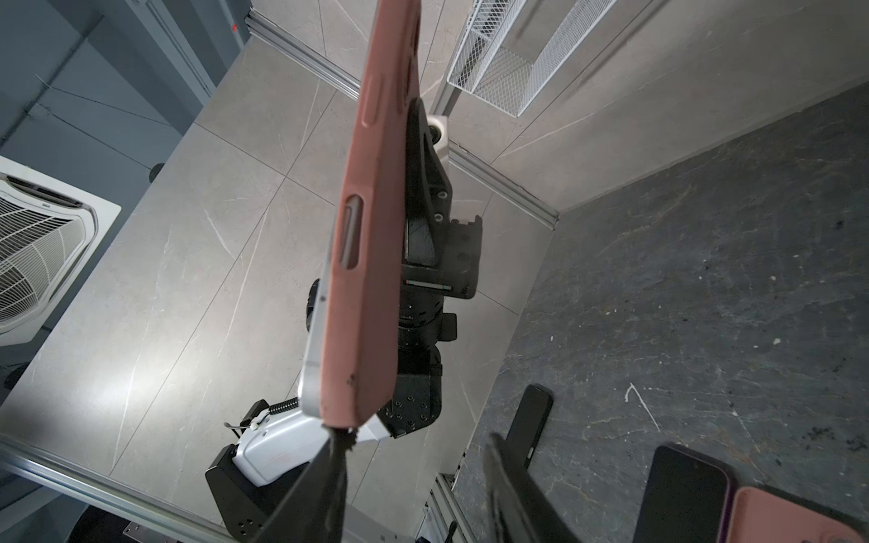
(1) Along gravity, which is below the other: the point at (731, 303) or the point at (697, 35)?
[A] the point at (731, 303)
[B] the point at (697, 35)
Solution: A
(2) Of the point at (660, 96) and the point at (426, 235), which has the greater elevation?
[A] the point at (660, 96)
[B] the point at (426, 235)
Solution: B
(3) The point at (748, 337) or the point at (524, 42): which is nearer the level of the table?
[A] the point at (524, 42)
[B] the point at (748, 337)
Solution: B
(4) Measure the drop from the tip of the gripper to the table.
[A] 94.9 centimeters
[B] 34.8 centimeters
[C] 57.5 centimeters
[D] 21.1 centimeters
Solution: B
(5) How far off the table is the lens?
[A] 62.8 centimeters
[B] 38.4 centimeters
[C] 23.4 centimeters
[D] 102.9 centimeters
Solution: B
